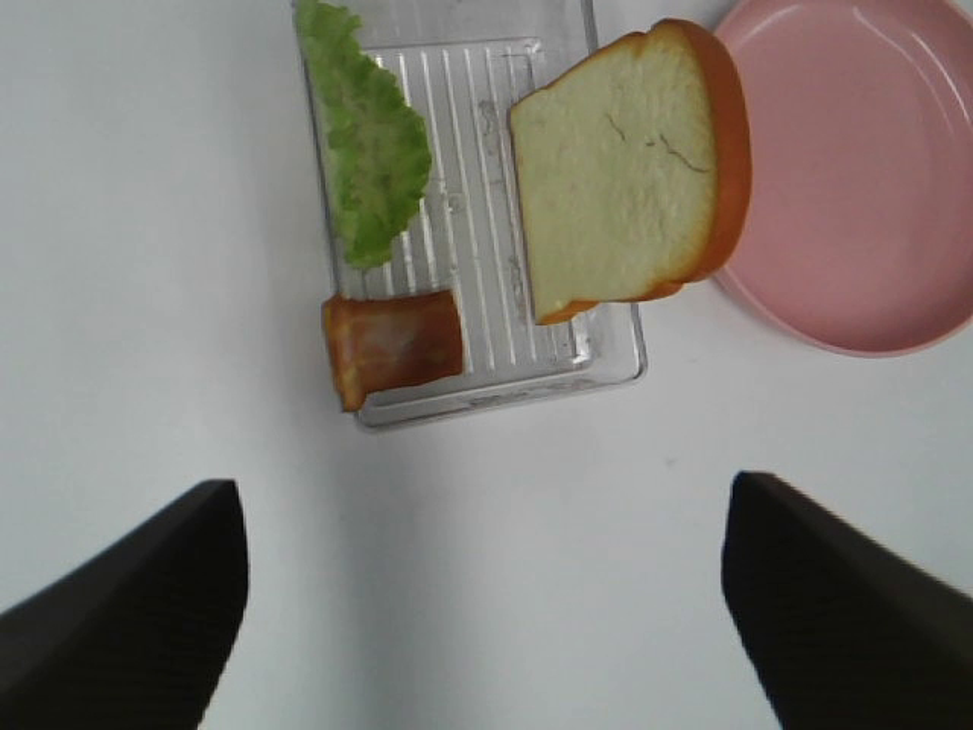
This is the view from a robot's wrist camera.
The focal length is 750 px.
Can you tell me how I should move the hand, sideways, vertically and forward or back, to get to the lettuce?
left 47 mm, up 25 mm, forward 258 mm
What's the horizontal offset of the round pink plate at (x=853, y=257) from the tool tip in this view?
right 208 mm
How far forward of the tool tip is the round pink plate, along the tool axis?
299 mm
